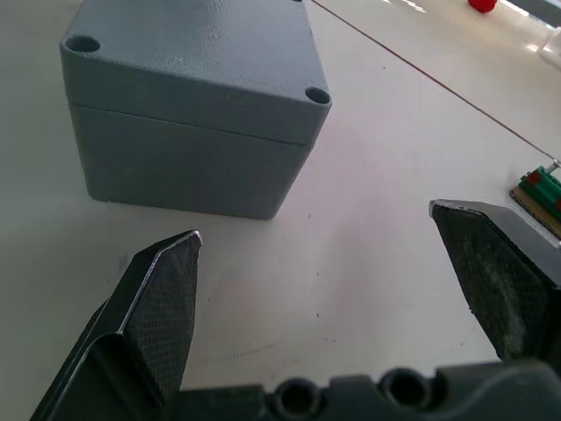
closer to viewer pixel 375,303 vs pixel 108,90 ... Pixel 108,90.
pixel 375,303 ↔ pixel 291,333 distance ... 3.8 centimeters.
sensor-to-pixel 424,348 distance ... 12.9 centimeters.
